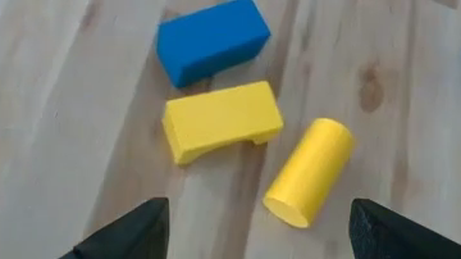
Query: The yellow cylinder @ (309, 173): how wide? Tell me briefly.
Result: About 1.2 inches, judging by the image.
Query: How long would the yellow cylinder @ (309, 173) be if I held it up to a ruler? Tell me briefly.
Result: It comes to about 2.6 inches.
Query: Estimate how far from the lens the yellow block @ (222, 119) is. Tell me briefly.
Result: The yellow block @ (222, 119) sits about 8.8 inches away.
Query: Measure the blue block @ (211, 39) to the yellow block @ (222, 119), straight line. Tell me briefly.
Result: approx 1.9 inches
